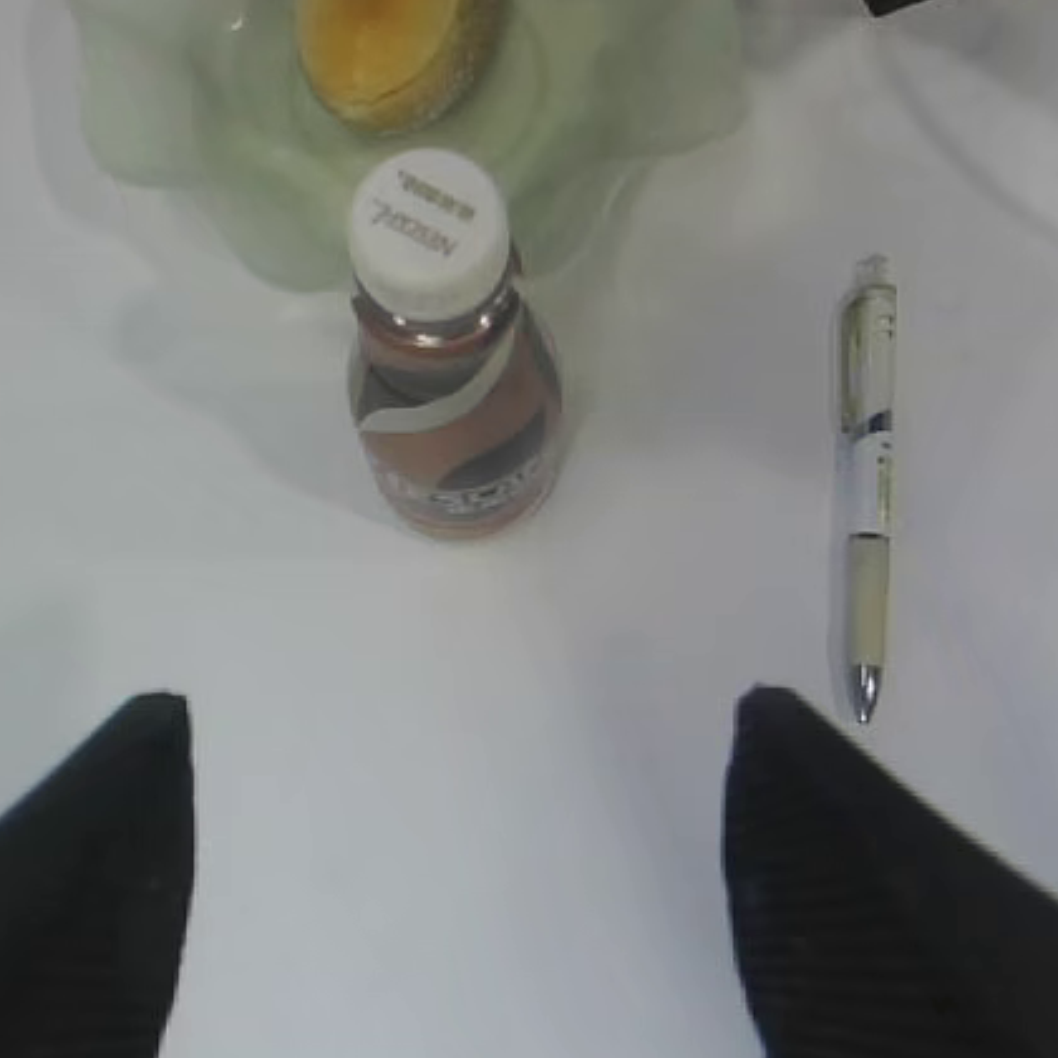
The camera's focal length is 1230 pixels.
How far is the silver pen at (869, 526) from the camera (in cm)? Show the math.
Physical size: about 15.0 cm
Opposite edges: (869, 260), (869, 721)
Apparent size = 721 - 260 = 461 px
Depth = focal length * physical size / apparent size = 1230 * 15.0 / 461 = 40.0 cm
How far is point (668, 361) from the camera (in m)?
0.403
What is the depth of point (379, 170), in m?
0.245
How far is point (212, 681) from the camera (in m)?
0.379
